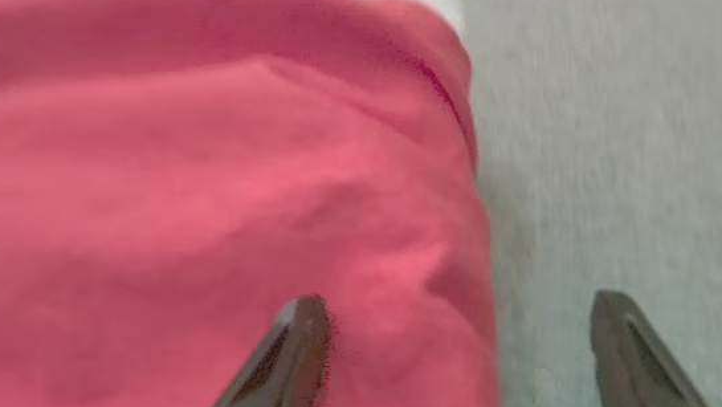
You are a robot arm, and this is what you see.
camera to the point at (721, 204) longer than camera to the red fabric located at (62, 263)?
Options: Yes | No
Yes
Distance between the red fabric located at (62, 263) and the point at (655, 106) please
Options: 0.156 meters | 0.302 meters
0.156 meters
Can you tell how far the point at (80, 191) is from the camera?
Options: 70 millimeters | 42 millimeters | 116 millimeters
116 millimeters
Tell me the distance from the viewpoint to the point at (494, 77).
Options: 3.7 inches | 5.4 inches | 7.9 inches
7.9 inches
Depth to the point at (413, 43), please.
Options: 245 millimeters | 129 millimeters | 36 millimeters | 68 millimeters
129 millimeters
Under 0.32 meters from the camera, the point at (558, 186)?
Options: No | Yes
Yes
